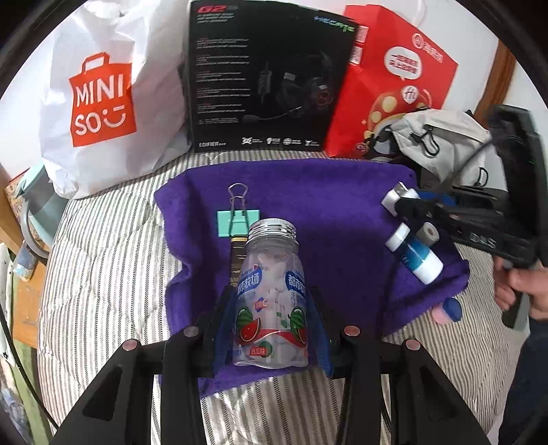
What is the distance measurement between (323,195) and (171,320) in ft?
0.735

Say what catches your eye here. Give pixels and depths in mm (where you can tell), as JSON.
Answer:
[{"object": "clear candy bottle", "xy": [271, 294]}, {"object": "dark bar", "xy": [236, 260]}, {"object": "black headset box", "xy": [271, 78], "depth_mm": 214}, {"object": "teal binder clip", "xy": [236, 221], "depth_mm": 207}, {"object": "grey bag", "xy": [441, 140]}, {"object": "purple towel", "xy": [308, 205], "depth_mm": 250}]

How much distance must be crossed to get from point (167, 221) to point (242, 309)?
0.430 feet

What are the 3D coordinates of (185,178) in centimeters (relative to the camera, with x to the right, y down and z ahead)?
(-9.4, -6.4, 21.0)

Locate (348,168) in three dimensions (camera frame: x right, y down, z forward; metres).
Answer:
(0.108, -0.095, 0.265)

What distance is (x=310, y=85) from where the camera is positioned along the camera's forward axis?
0.749ft

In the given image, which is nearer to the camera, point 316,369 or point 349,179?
point 316,369

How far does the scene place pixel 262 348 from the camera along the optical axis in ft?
0.271

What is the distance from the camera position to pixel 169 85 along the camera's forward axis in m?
0.174

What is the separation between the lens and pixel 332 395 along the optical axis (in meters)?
0.141

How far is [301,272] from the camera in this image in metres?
0.112

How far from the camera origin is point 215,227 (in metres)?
0.214

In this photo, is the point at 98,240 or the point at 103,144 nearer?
the point at 103,144

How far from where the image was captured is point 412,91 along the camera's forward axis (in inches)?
8.27

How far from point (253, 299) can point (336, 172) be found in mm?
226

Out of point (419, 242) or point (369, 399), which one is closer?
point (369, 399)

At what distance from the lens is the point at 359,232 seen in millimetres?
238

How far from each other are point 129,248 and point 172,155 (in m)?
0.145
